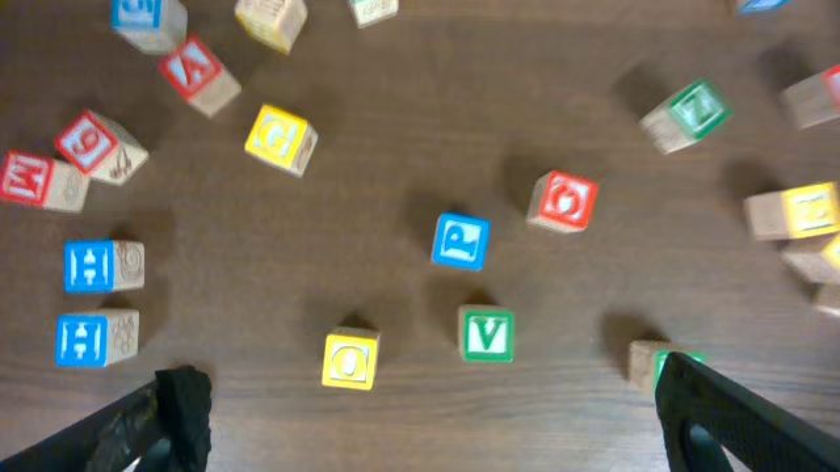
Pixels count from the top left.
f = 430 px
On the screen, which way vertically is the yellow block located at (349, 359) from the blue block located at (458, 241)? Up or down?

down

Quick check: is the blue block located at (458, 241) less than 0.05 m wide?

yes

